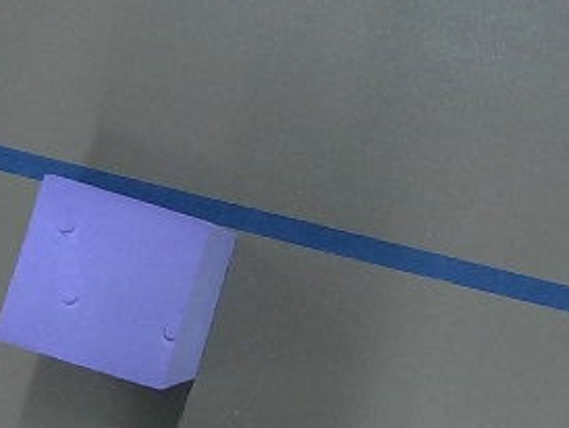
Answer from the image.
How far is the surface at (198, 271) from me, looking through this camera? 33.4 centimeters
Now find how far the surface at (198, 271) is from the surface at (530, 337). 13.8 centimeters
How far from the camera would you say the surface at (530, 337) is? 37.6 centimeters
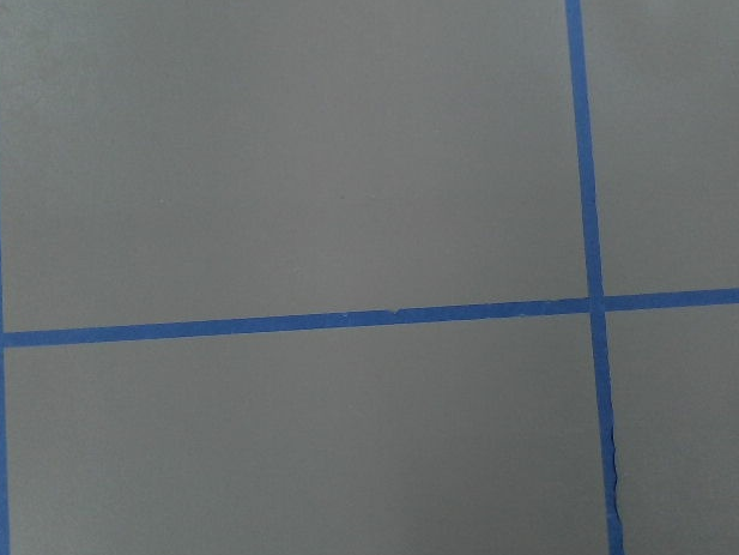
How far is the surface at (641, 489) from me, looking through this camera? 36.9 centimeters
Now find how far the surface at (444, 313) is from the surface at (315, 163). 13.4 centimeters
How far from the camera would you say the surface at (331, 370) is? 37.4 centimeters
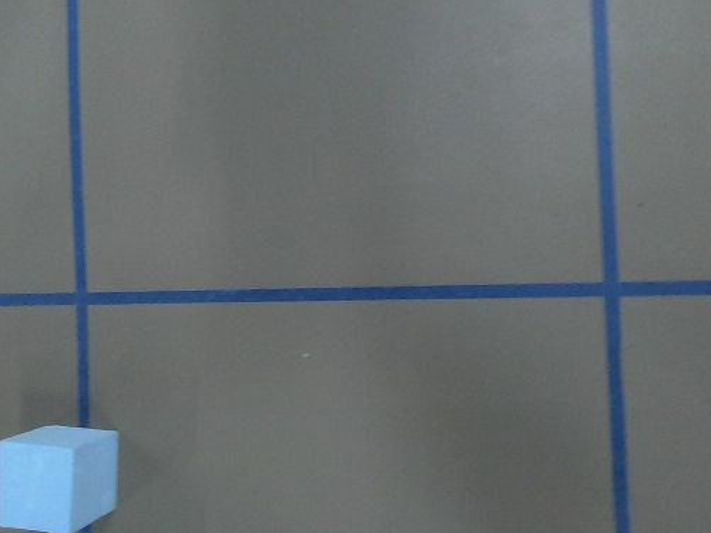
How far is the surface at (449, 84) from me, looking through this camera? 44.1 centimeters
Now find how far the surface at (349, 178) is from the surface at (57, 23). 23.9 centimeters
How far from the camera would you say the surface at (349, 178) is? 44.3 centimeters
